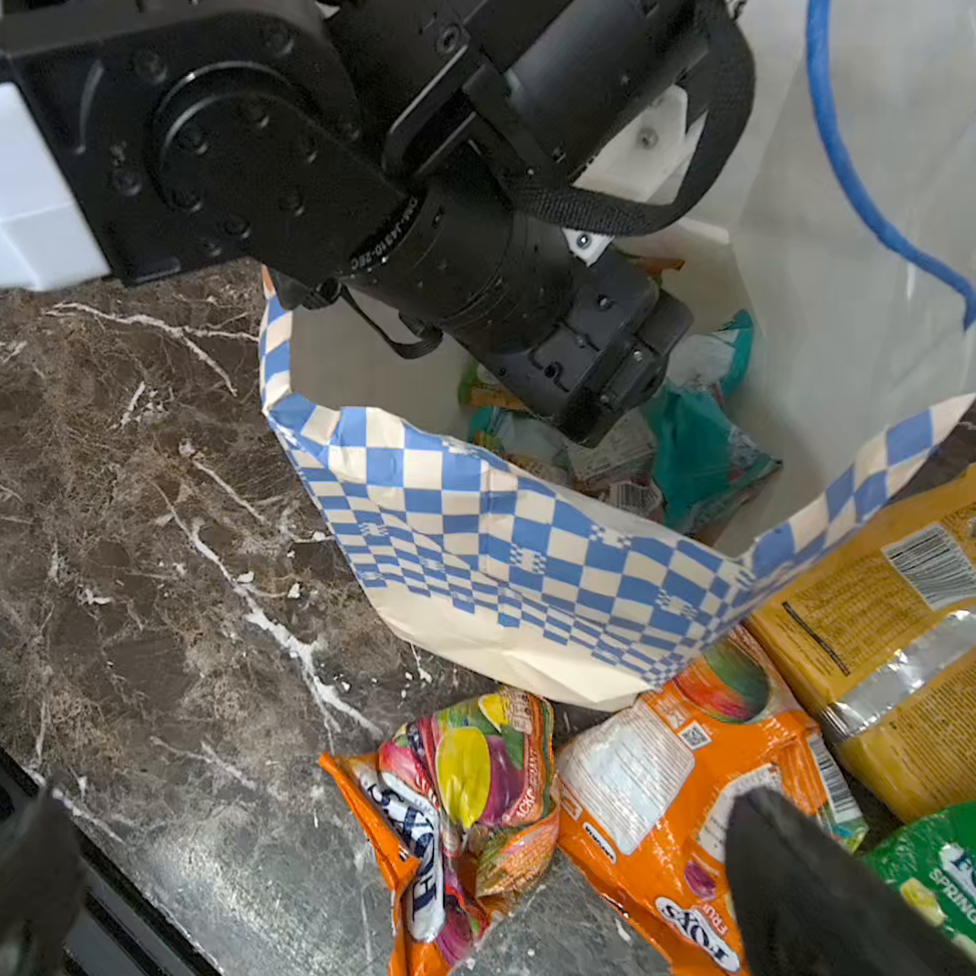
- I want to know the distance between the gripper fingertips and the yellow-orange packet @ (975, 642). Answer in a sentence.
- Measured at the fingertips, my distance to the yellow-orange packet @ (975, 642) is 38.4 cm.
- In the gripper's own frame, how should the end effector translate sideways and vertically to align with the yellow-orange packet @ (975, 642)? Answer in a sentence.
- The in-plane displacement from the gripper axis to the yellow-orange packet @ (975, 642) amounts to 29.0 cm to the right and 14.7 cm down.
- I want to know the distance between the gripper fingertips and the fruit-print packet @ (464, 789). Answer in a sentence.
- Measured at the fingertips, my distance to the fruit-print packet @ (464, 789) is 26.7 cm.
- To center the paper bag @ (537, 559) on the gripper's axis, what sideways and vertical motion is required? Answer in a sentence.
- To line the gripper up with the paper bag @ (537, 559) in its own frame, it should move 4.5 cm to the right and 4.8 cm down.
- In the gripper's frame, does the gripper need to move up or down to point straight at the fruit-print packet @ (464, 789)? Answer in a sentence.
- In the gripper's frame, the vertical direction toward the fruit-print packet @ (464, 789) is down.
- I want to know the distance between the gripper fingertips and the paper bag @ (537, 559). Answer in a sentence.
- Measured at the fingertips, my distance to the paper bag @ (537, 559) is 14.6 cm.
